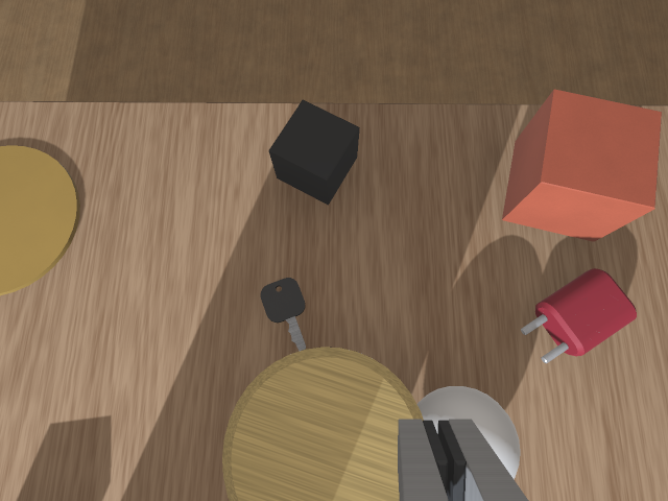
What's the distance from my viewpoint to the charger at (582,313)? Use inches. 10.1 in
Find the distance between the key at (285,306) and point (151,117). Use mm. 167 mm
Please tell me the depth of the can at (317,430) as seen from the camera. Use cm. 15.9 cm
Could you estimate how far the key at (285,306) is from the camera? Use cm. 27.9 cm
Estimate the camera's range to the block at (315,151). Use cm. 26.7 cm
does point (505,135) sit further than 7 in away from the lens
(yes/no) Yes
